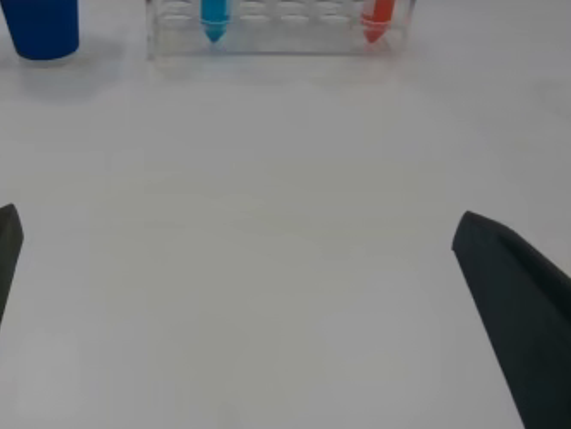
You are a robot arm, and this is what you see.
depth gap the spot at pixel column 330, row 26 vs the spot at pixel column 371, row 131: 8.7 cm
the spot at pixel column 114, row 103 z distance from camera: 44.2 cm
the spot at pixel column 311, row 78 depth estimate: 50.7 cm
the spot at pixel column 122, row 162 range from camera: 38.4 cm
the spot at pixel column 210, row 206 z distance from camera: 35.7 cm
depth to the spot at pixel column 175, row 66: 50.3 cm
